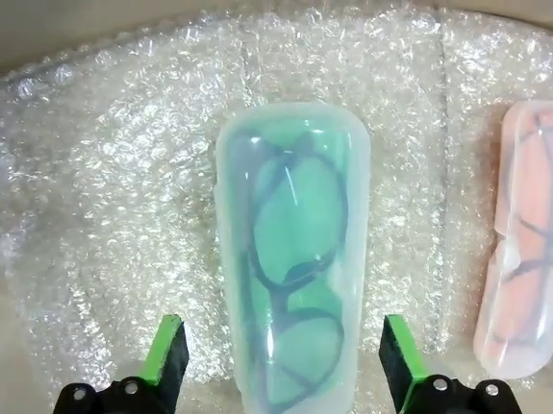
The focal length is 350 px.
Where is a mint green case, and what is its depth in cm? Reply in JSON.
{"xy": [288, 257], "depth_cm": 14.0}
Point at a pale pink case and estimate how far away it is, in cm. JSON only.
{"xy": [538, 240], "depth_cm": 15.8}
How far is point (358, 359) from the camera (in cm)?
18.8
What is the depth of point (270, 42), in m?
0.128
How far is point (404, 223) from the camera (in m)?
0.165
